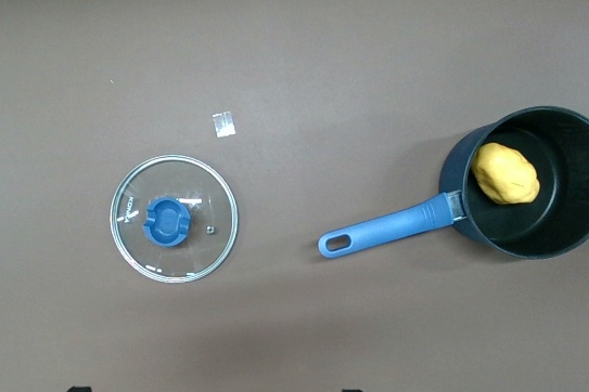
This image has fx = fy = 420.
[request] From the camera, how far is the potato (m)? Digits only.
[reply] 0.480
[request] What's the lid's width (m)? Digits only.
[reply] 0.170
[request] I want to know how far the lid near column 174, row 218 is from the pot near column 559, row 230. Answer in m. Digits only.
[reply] 0.470
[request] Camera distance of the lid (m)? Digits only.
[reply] 0.518
